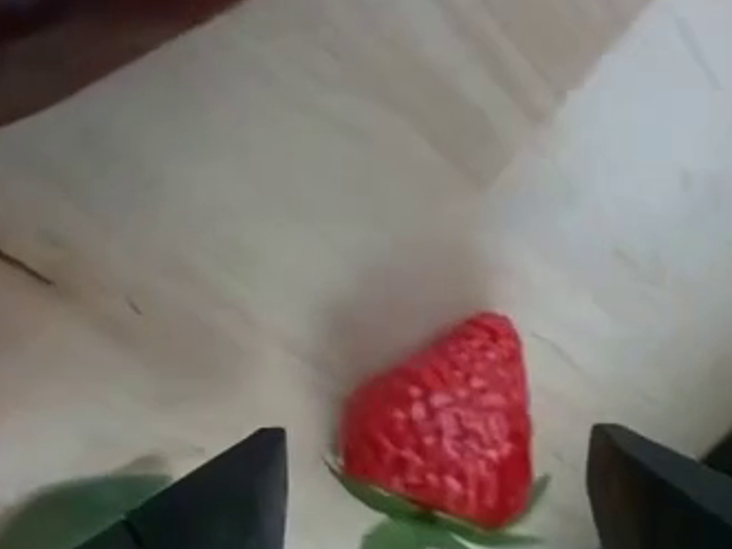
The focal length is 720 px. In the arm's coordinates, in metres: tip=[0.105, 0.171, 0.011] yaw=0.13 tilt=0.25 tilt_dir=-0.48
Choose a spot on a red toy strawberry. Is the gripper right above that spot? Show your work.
Red toy strawberry: at (437, 422)
Where the gripper would land: (455, 464)
Offset right in the image ≈ -0.002 m
Offset up in the image ≈ 0.007 m
Image right, in the arm's axes = (cos(yaw), sin(yaw)) = (cos(0.13), sin(0.13)) = (0.992, 0.130)
Image up, in the arm's axes = (-sin(yaw), cos(yaw)) = (-0.130, 0.992)
Move = offset right · image right + offset up · image up = -0.002 · (0.992, 0.130) + 0.007 · (-0.130, 0.992) = (-0.003, 0.007) m
Goal = tip + move = (0.105, 0.171) + (-0.003, 0.007) = (0.102, 0.178) m
Length of the move = √((-0.003)² + 0.007²) = 0.008 m
Lined up (within 0.02 m)? 0.008 < 0.02, so yes
